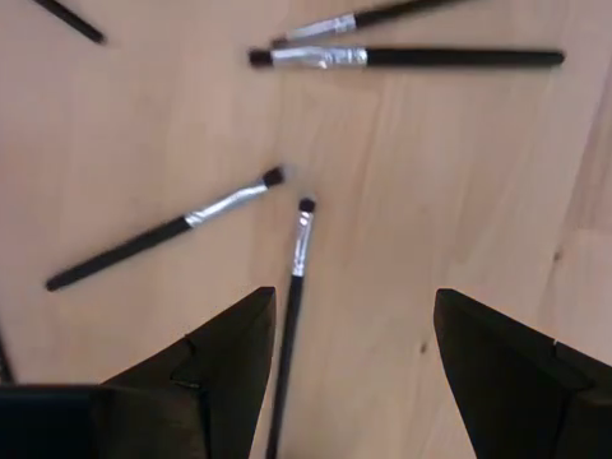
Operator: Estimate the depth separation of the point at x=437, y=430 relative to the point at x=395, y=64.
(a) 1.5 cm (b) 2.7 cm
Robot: b
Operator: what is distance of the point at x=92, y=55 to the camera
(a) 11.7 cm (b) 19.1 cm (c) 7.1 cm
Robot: b
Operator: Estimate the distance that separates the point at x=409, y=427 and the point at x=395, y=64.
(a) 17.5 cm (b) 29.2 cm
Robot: a
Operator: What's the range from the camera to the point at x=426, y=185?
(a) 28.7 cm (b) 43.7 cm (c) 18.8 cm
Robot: c
